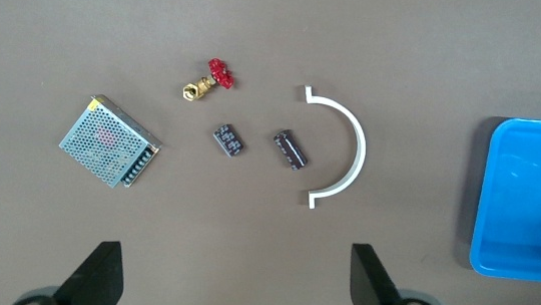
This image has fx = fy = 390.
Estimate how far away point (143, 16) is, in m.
0.613
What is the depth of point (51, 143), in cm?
64.8
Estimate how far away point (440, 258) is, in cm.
66.4
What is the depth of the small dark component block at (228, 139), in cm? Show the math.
Actual size: about 5.2 cm
Edges: (219, 127), (239, 153)
Size in the image = sqrt((239 - 219)^2 + (153 - 127)^2) = 33 px
Depth = focal length * actual size / size in the image = 390 * 5.2 / 33 = 61.5 cm
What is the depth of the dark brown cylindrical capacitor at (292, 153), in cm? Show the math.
Actual size: about 6.6 cm
Edges: (280, 132), (300, 167)
Size in the image = sqrt((300 - 280)^2 + (167 - 132)^2) = 40 px
Depth = focal length * actual size / size in the image = 390 * 6.6 / 40 = 64.3 cm
